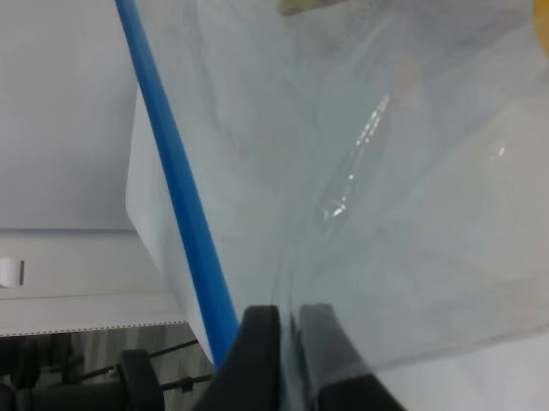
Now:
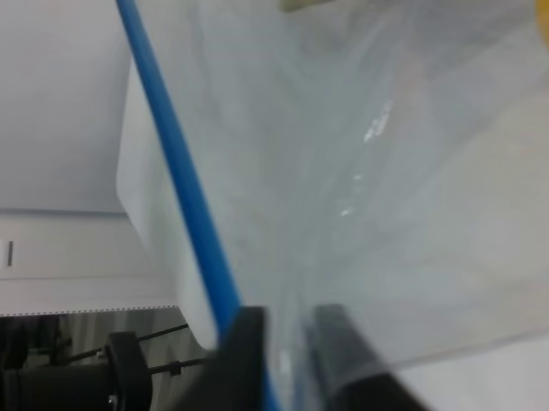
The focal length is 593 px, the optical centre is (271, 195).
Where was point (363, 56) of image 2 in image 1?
[367, 66]
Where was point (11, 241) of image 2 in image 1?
[22, 260]
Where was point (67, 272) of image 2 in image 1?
[78, 290]
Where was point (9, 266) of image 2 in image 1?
[20, 285]
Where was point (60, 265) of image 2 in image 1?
[70, 282]
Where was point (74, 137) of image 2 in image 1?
[82, 155]
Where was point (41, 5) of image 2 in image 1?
[47, 25]
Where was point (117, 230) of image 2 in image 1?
[127, 247]
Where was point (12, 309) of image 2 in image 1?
[24, 329]
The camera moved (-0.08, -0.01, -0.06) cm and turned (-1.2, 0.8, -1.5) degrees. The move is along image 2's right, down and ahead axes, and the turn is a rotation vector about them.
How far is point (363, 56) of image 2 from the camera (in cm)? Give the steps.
Same point in image 1: (367, 66)
Lens distortion: small
Without the rotation = (367, 66) rotated by (1.2, -0.8, 1.5) degrees = (362, 56)
Parallax in x = 362 - 363 = -1 px, too small to triangulate
Depth ~ 33.5 cm
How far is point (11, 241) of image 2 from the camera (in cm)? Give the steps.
Same point in image 1: (22, 260)
Lens distortion: small
Without the rotation = (22, 260) rotated by (1.2, -0.8, 1.5) degrees = (11, 241)
Parallax in x = 11 - 11 = 0 px, too small to triangulate
Depth ~ 132.4 cm
